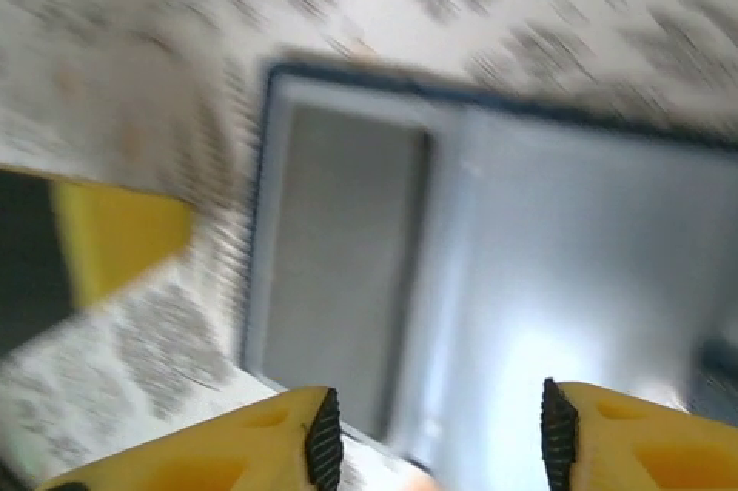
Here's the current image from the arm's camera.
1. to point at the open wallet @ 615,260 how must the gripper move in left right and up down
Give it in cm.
3.8 to the right, 0.2 up
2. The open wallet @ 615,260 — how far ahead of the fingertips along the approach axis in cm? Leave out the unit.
3.9
